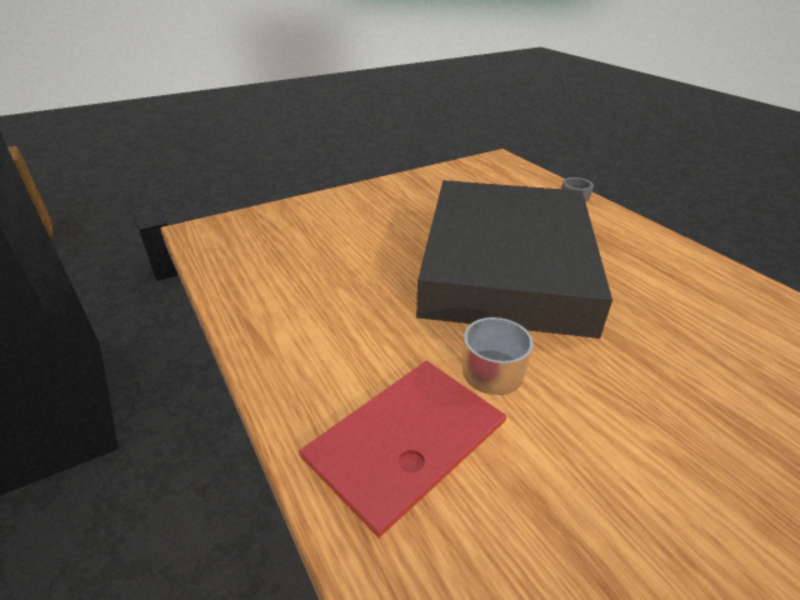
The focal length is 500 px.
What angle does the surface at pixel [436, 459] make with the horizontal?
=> 0°
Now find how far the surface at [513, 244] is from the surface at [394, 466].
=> 11.7 in
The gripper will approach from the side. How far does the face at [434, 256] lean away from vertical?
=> 90°
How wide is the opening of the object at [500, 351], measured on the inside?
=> 2.2 in
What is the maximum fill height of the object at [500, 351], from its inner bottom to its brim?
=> 1.5 in
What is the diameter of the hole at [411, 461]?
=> 0.8 in
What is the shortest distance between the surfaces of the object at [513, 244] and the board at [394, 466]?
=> 2.8 in
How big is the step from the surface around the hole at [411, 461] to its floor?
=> 0.2 in
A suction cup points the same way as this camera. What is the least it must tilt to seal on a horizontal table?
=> 53°
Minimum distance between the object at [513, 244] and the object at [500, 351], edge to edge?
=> 1.5 in
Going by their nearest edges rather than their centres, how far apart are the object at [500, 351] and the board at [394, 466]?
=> 0.4 in
